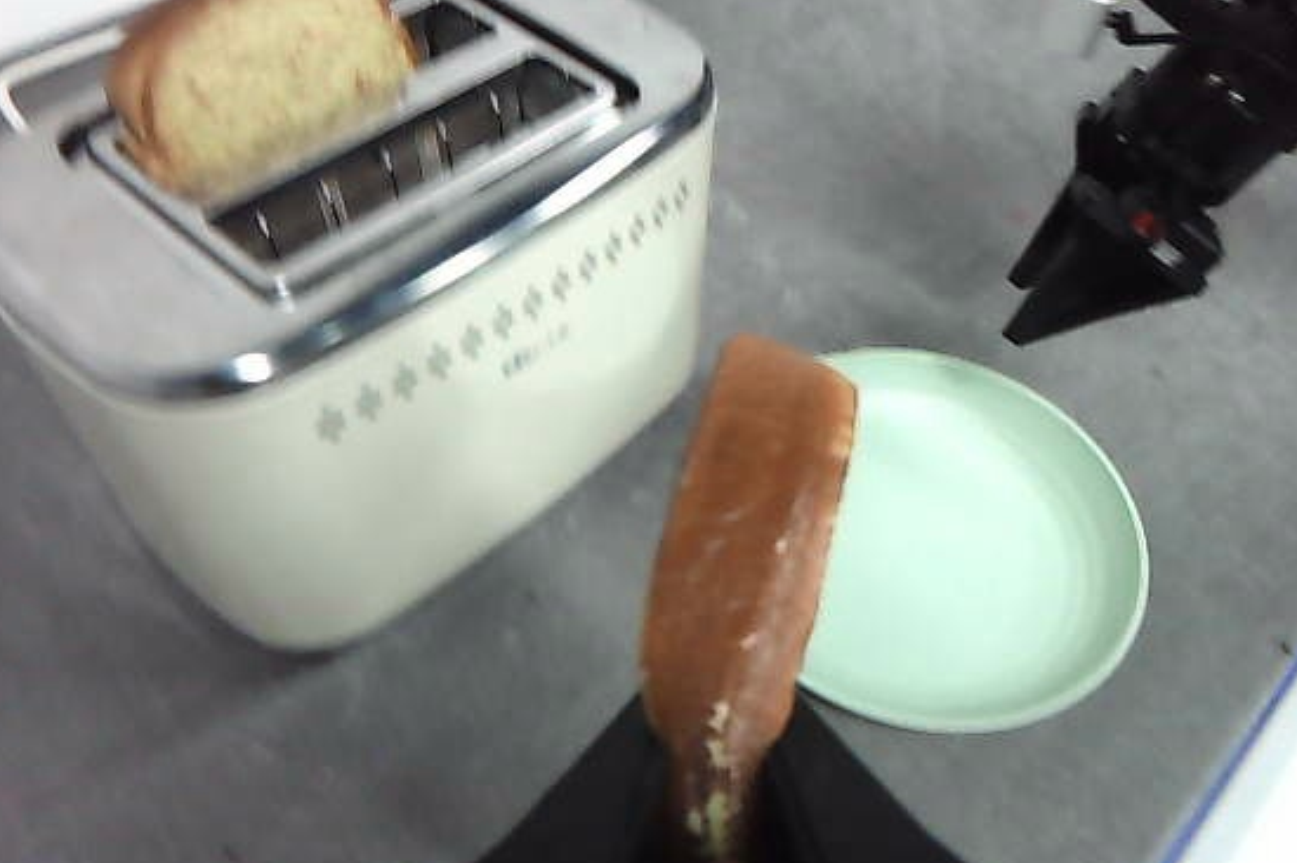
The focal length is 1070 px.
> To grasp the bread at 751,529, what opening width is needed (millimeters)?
Close to 16 millimeters.
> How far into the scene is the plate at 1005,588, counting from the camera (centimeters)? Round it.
Estimated at 49 centimeters.
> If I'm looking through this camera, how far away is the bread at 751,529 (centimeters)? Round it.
It's about 10 centimeters away.
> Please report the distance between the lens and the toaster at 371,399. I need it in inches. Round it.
It's 13 inches away.
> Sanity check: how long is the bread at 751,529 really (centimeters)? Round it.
around 5 centimeters
